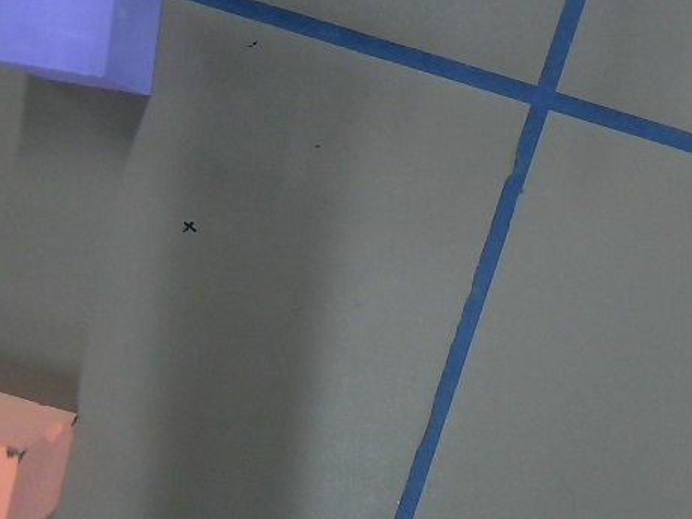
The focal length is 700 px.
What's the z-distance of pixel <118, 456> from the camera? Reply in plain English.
Looks like 41.4 cm.

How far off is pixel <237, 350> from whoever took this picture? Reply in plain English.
It's about 40.3 cm away.

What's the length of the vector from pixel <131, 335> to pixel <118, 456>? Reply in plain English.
Estimated: 7.3 cm.

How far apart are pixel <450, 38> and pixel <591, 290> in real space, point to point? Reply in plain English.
roughly 16.0 cm

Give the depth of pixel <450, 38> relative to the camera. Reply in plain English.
Depth: 37.9 cm.

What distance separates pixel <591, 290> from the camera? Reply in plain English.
Estimated at 38.5 cm.

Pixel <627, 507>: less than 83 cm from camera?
yes

